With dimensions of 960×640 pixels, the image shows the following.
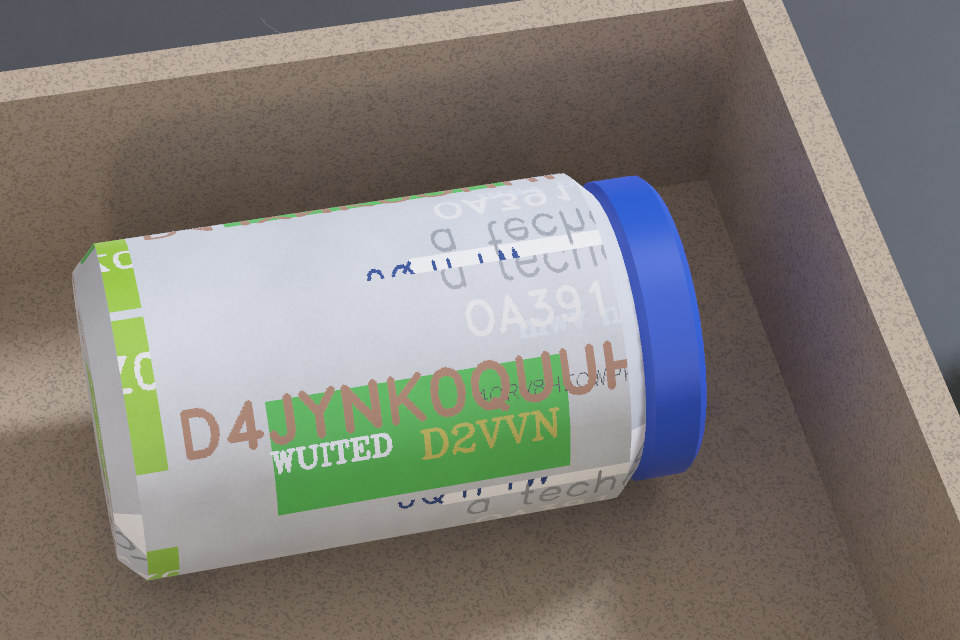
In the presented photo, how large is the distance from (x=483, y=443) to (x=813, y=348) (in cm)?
10.3

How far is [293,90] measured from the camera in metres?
0.620

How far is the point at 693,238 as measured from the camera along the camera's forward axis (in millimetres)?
677

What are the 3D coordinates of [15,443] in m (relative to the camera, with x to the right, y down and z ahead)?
(-0.118, 0.031, 0.625)

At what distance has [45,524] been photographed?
611mm

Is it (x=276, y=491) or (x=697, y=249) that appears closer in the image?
(x=276, y=491)

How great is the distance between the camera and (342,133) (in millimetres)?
637

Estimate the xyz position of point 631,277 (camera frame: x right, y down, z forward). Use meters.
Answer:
(0.035, -0.010, 0.572)

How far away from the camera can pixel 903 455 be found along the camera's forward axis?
22.37 inches

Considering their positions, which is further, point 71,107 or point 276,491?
point 71,107

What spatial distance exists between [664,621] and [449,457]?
0.079m

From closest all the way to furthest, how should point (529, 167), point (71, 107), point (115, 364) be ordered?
point (115, 364)
point (71, 107)
point (529, 167)

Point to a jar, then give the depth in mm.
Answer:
(387, 368), 555 mm

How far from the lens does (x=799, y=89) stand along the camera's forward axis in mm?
615

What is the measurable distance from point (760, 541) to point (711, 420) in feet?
0.125

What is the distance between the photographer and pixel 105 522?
61.2 centimetres

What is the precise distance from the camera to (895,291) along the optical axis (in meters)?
0.578

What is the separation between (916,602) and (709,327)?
11.3 centimetres
